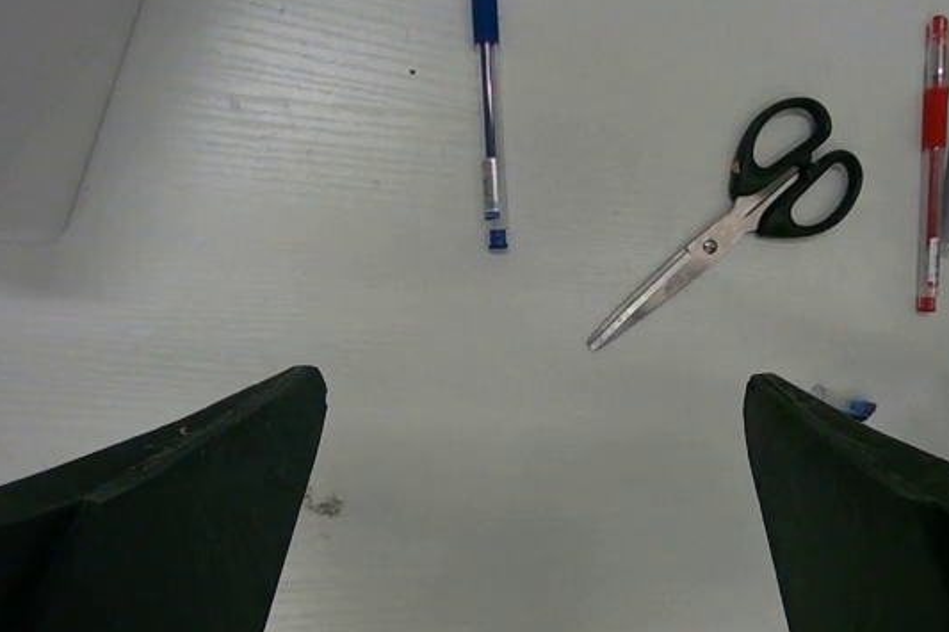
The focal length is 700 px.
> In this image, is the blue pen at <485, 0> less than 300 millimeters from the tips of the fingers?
yep
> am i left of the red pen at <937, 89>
yep
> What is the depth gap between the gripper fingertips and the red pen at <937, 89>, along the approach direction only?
22.3 centimeters
